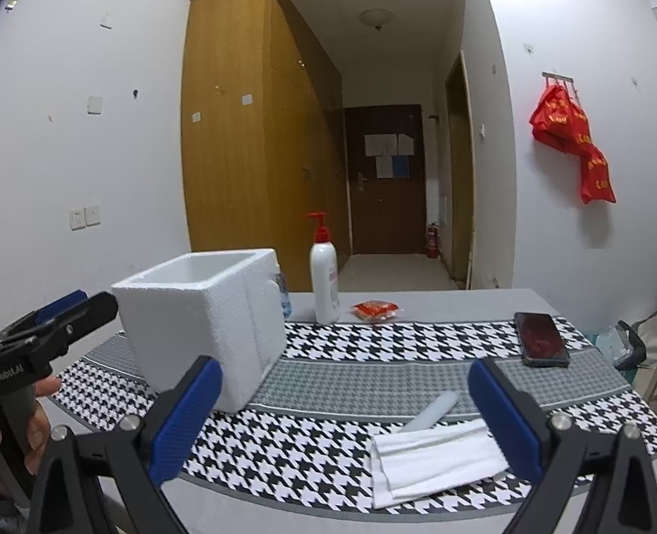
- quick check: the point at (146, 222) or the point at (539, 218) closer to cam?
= point at (539, 218)
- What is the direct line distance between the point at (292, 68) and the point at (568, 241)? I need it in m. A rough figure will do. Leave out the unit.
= 2.1
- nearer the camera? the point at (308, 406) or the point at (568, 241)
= point at (308, 406)
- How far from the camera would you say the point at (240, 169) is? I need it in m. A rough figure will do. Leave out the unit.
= 1.6
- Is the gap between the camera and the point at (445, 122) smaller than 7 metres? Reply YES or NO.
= YES
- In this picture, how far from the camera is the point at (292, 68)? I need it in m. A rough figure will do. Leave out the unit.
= 1.8
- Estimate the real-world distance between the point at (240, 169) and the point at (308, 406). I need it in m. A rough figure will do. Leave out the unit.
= 1.5
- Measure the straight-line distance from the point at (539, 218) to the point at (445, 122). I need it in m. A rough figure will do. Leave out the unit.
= 2.0
